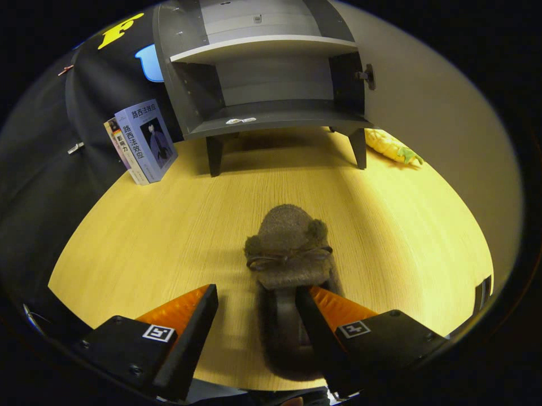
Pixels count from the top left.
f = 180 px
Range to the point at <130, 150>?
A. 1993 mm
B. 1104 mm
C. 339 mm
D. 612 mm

C

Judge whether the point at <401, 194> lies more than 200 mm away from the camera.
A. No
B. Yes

B

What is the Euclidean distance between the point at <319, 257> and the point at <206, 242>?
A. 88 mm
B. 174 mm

B

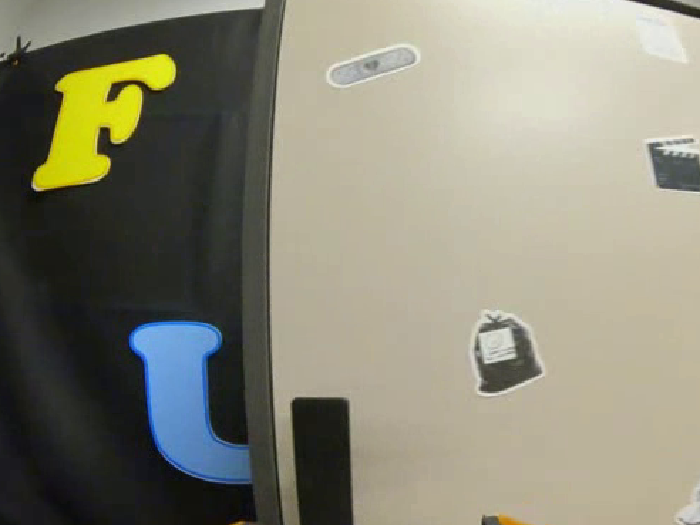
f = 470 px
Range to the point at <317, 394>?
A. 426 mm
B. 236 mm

B

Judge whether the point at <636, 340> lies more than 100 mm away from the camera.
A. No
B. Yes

B

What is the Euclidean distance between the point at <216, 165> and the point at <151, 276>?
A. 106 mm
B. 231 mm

B

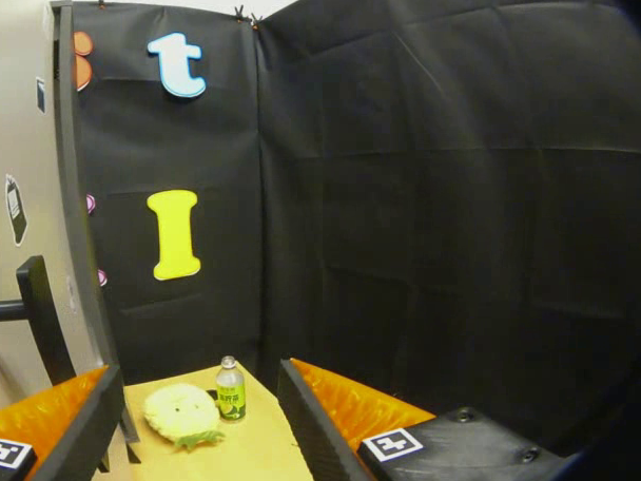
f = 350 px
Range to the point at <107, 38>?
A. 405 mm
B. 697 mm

B

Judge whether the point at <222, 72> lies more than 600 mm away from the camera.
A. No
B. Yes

B

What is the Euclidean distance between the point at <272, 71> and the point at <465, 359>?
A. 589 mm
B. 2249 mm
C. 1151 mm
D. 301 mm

C

